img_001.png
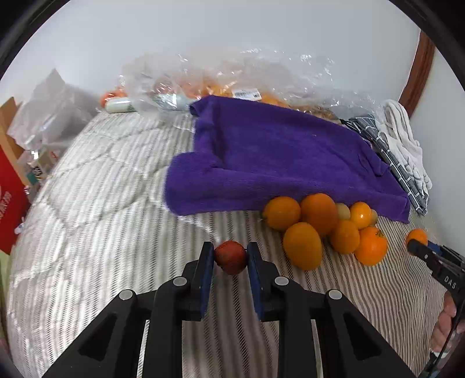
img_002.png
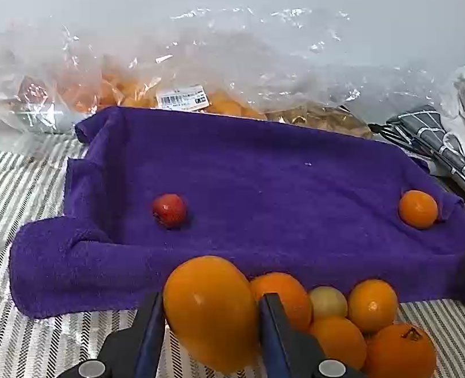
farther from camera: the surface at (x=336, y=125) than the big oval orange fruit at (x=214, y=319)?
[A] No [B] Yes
[B]
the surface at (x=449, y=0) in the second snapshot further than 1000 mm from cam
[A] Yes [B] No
[B]
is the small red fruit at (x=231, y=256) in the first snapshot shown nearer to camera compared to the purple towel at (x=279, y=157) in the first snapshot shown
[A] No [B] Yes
[B]
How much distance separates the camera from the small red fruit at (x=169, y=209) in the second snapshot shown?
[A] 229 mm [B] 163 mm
[A]
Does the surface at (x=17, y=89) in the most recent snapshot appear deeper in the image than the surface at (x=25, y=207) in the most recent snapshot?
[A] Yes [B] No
[A]
